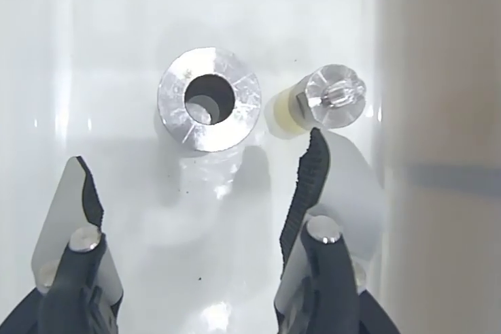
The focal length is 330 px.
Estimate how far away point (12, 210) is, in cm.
16.2
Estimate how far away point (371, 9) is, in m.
0.17
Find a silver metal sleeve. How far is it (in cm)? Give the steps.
Pixel: (222, 128)
Edges: (172, 63), (245, 136)
Size in the image = √((245 − 172)² + (136 − 63)²) = 103 px
Physical size ≈ 3.8 cm
Distance from the camera = focal length × physical size / size in the image = 330 × 3.8 / 103 = 12.2 cm
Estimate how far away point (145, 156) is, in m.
0.17
